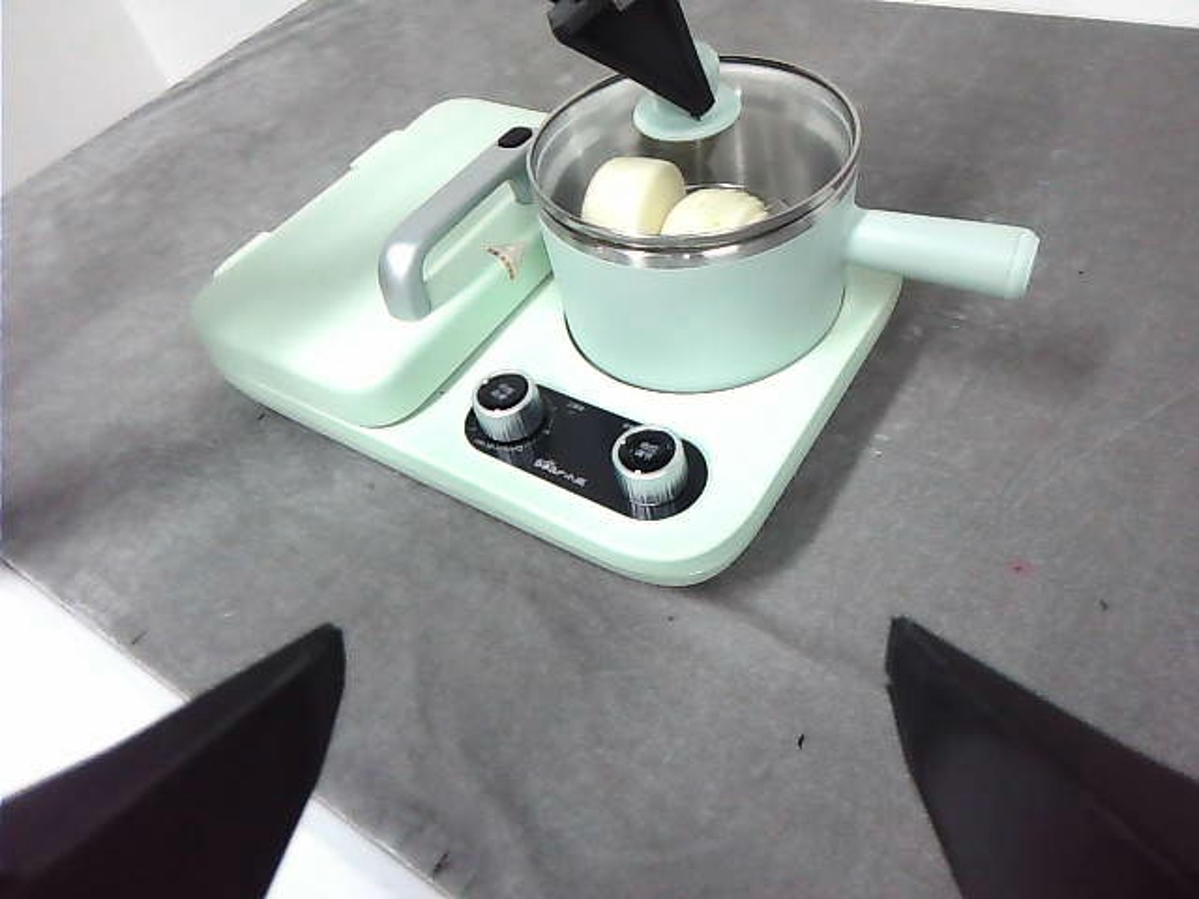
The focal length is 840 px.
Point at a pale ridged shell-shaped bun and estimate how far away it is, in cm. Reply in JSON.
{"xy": [716, 210], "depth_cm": 41.3}
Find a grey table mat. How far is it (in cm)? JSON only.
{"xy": [1012, 527], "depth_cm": 40.8}
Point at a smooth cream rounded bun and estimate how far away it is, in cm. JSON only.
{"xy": [632, 193], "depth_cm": 42.5}
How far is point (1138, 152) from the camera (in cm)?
57.0
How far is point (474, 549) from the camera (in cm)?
45.2
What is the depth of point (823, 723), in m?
0.363
